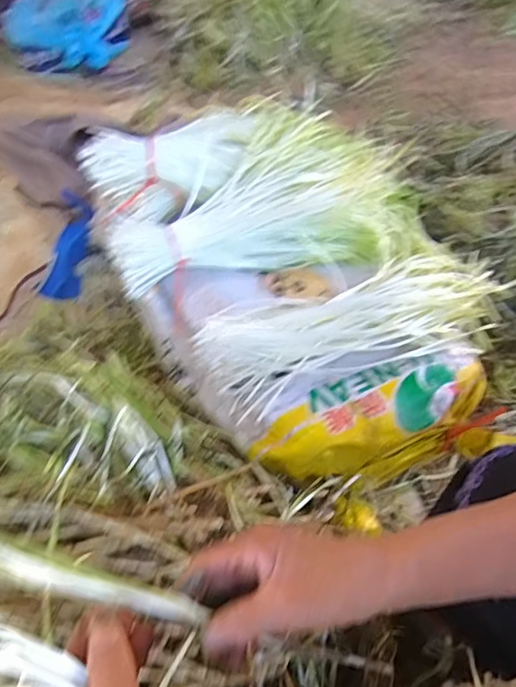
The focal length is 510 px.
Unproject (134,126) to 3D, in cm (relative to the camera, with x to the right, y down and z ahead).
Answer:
(-33.9, -58.9, 140.6)

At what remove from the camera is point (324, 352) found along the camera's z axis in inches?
28.25

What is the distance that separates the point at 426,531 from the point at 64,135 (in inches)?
46.61

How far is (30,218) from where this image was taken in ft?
3.602

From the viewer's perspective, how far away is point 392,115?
152.7 cm

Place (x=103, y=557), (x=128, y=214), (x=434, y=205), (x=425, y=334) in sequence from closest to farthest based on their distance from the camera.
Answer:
(x=103, y=557)
(x=425, y=334)
(x=128, y=214)
(x=434, y=205)

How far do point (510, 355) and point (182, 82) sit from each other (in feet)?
4.105

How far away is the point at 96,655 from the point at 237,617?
0.079 m

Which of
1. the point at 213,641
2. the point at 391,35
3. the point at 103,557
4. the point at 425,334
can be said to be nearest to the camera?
the point at 213,641

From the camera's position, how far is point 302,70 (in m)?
1.628

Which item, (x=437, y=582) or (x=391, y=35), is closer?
(x=437, y=582)

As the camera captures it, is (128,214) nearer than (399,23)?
Yes

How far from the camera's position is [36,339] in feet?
2.960

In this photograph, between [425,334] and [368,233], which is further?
[368,233]

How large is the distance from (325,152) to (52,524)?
0.719m

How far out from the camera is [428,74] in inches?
66.29

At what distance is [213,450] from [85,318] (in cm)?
45.1

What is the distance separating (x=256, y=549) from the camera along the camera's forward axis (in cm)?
29.9

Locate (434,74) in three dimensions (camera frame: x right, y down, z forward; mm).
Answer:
(541, -830, 1686)

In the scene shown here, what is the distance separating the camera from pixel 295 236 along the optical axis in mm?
837

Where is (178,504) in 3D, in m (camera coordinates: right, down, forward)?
(-0.080, 0.163, 0.509)

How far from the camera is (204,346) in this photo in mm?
721

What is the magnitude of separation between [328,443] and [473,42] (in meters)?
1.798
